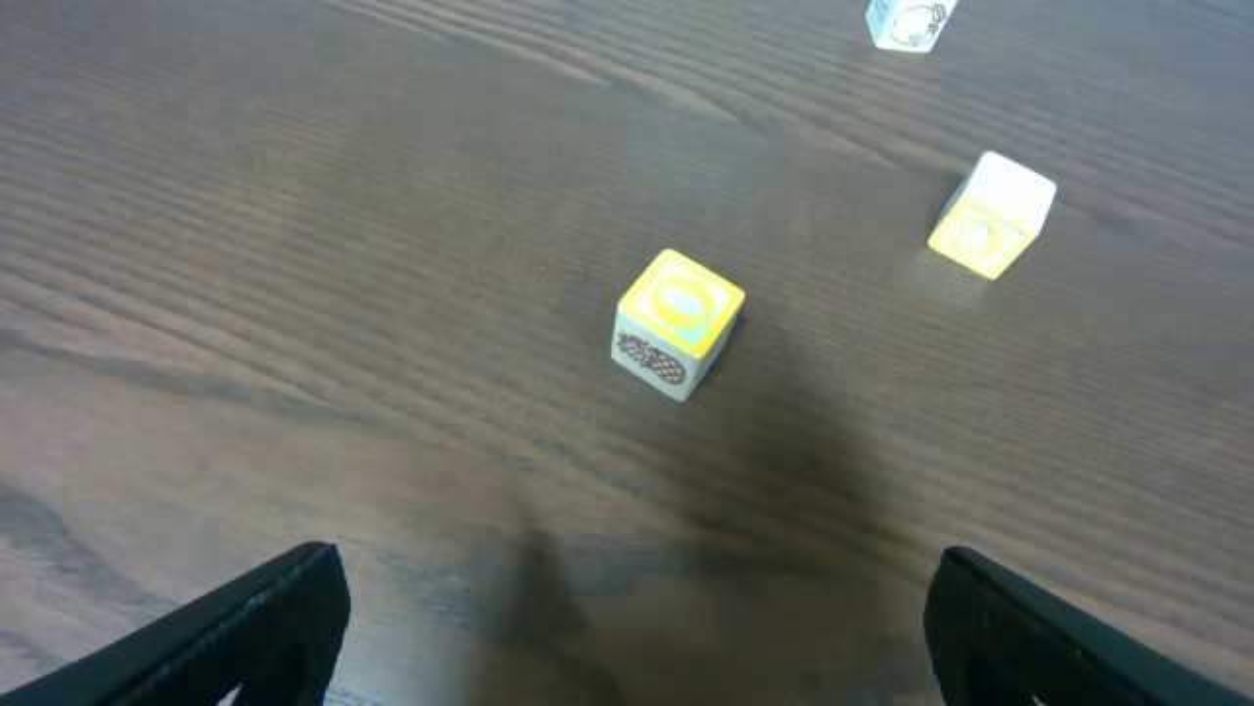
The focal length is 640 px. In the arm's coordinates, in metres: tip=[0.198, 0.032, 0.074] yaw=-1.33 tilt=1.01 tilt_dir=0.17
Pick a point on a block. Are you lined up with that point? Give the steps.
Block: pixel (680, 302)
Going straight down, the gripper lands at: (592, 649)
Gap right in the picture ≈ 0.021 m
Gap up in the picture ≈ 0.092 m
Picture right, in the arm's axes = (cos(yaw), sin(yaw)) = (cos(-1.33), sin(-1.33)) = (0.238, -0.971)
Picture up, in the arm's axes = (-sin(yaw), cos(yaw)) = (0.971, 0.238)
Move = gap right × picture right + gap up × picture up = 0.021 × (0.238, -0.971) + 0.092 × (0.971, 0.238) = (0.094, 0.002) m
Target = tip + move = (0.198, 0.032) + (0.094, 0.002) = (0.292, 0.034) m
Length of the move = √(0.094² + 0.002²) = 0.094 m
Lined up (within 0.02 m)? 0.094 ≥ 0.02, so no
